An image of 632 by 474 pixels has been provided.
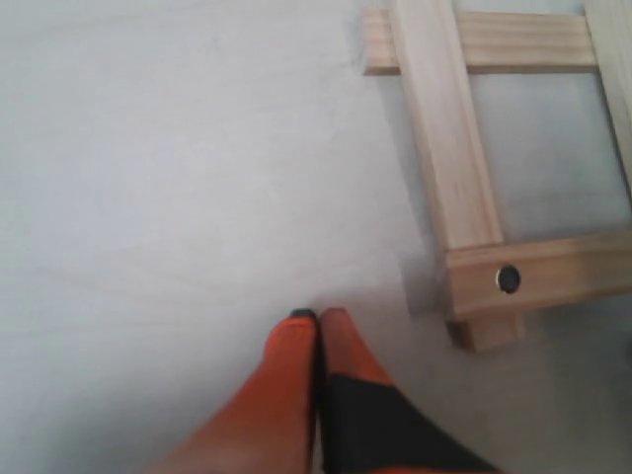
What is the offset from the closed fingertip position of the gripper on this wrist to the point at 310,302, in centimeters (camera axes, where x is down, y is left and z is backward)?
(-0.8, 0.3, -1.4)

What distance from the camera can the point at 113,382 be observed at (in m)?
0.118

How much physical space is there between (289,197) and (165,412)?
0.209ft

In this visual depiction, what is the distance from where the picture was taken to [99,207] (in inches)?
4.88

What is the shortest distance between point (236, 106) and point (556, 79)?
0.375 ft

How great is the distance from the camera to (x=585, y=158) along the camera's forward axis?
17.0cm

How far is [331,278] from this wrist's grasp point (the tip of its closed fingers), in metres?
0.022

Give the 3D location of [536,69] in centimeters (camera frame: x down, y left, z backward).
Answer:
(-5.0, -7.6, -16.9)

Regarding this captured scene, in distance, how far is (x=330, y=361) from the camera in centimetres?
9.0

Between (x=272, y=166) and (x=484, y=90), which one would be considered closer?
(x=272, y=166)

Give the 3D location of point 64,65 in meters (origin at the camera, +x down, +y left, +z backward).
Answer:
(-0.039, 0.065, -0.128)

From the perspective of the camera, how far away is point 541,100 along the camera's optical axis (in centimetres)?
17.0

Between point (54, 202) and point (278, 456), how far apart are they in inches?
3.58

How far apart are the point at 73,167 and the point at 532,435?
0.149 metres

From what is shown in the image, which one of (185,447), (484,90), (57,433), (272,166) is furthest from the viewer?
(484,90)

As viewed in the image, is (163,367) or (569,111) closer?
(163,367)

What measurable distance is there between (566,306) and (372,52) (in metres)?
0.101

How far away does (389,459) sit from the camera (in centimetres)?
6.1

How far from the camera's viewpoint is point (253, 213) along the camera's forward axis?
0.134m

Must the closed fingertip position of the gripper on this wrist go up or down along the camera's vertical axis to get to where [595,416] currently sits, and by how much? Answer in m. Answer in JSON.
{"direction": "down", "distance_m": 0.031}

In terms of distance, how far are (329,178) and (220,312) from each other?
49 millimetres

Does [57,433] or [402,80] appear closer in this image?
[57,433]

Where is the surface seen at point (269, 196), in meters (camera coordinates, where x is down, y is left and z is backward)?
(-0.005, 0.013, -0.137)

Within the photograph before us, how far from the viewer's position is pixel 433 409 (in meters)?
0.138

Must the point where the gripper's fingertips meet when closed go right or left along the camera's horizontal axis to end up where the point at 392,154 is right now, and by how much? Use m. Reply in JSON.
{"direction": "right", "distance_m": 0.022}

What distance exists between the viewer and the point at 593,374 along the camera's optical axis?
0.155 m

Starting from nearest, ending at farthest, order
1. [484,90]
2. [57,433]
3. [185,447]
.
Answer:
1. [185,447]
2. [57,433]
3. [484,90]
